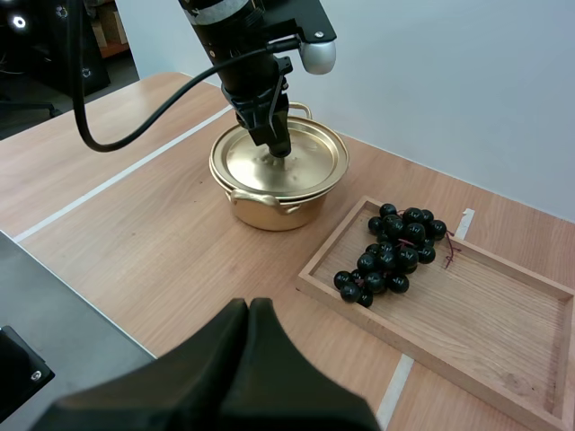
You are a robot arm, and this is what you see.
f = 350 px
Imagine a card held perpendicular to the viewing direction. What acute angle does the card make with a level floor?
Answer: about 44°
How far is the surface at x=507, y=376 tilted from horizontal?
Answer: about 0°
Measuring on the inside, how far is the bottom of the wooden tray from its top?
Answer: about 1.6 cm
